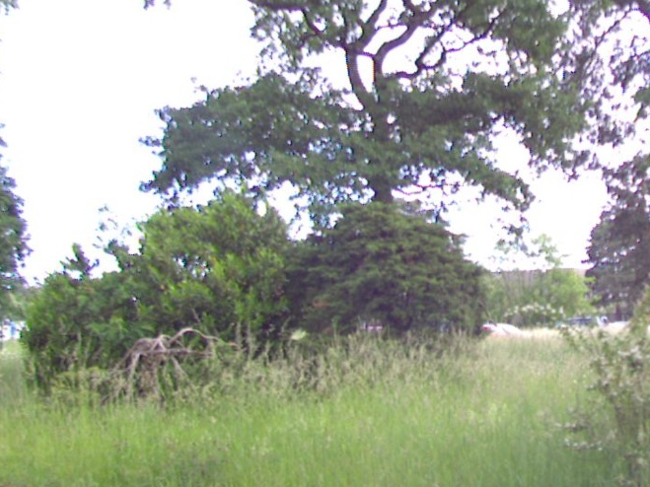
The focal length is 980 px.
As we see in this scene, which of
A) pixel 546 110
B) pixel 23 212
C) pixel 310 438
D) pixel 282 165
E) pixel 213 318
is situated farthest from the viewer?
pixel 23 212

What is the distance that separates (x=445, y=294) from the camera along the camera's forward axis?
15743 millimetres

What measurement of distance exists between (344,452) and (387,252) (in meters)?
8.36

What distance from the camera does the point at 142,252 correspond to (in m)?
17.3

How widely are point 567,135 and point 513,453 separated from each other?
14.9 metres

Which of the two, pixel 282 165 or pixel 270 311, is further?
pixel 282 165

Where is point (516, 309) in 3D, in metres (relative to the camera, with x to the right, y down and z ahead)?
(1.46, 0.48, 7.37)

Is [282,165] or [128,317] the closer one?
[128,317]

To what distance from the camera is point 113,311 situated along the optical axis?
16389 mm

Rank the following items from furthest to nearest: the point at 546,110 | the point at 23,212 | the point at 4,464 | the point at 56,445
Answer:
the point at 23,212 > the point at 546,110 > the point at 56,445 > the point at 4,464

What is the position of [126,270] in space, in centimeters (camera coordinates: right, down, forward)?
(-312, 46, 1660)

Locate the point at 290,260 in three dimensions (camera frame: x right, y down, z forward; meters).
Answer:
(-0.55, 0.30, 17.54)

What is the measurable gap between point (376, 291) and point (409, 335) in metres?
0.91

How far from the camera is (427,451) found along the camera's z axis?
784 cm

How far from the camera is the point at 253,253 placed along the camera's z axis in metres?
17.0

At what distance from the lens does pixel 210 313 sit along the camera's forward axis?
16.8 meters

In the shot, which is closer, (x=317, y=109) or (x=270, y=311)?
(x=270, y=311)

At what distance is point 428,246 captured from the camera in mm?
15993

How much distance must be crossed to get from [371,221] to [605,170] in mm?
22957

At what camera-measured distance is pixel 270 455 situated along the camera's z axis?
8.18 metres

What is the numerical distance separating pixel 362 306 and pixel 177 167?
791cm

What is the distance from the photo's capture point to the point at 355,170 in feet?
64.6

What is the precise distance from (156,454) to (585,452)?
12.0ft
